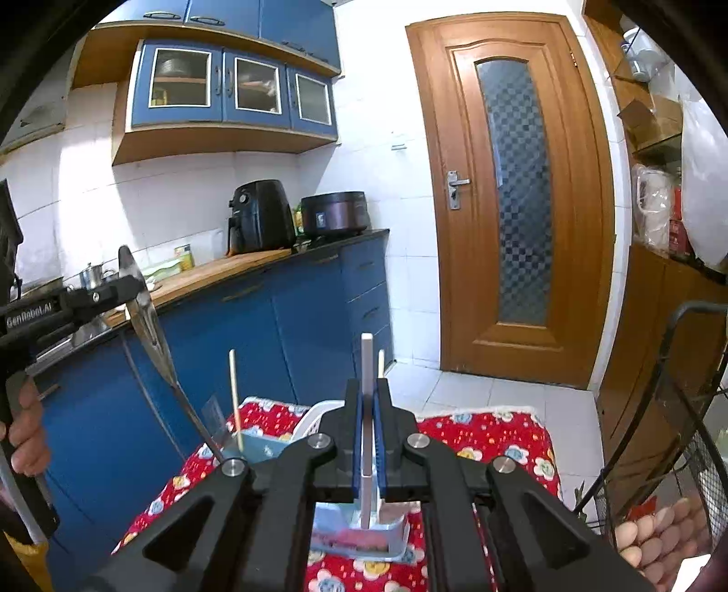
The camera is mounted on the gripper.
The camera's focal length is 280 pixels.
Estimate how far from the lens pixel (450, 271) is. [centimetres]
Maybe 130.9 cm.

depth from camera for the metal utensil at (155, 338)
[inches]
6.5 in or so.

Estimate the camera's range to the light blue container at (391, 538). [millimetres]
204 mm.

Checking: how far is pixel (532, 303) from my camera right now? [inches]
Its depth is about 45.7 in.

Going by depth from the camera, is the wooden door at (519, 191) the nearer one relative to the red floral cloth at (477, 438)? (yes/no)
no

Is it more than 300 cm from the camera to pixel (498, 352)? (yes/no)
no

